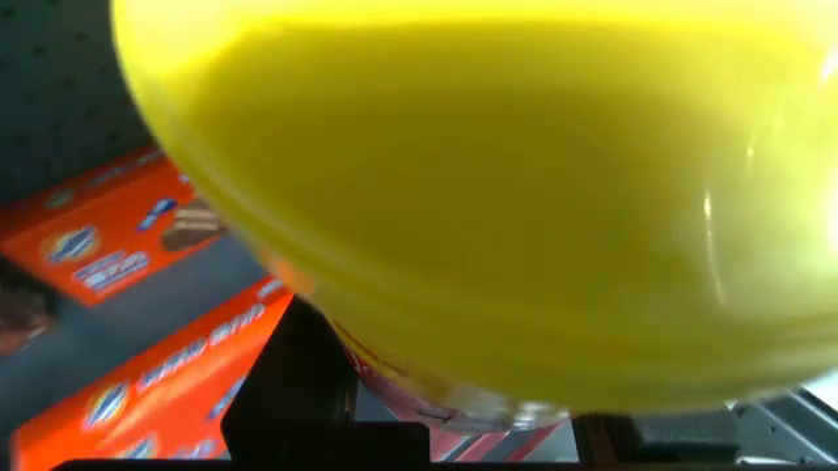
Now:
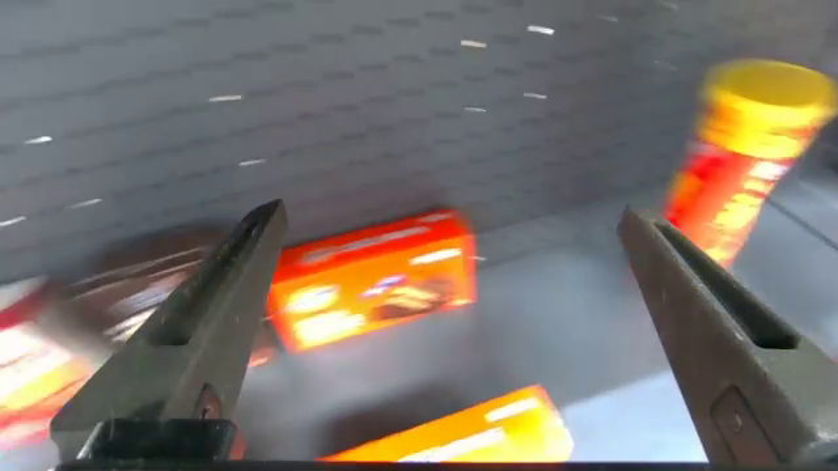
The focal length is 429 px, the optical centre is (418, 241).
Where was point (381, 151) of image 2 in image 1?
[94, 63]
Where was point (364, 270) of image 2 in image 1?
[122, 201]
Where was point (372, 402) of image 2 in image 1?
[178, 331]
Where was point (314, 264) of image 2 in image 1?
[57, 208]
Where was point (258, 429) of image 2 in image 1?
[52, 398]
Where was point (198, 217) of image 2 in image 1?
out of view
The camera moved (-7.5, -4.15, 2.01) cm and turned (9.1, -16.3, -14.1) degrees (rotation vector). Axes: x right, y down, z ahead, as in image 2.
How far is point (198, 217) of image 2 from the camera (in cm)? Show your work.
Same point in image 1: out of view, so can't triangulate
Estimated depth ≈ 33.5 cm
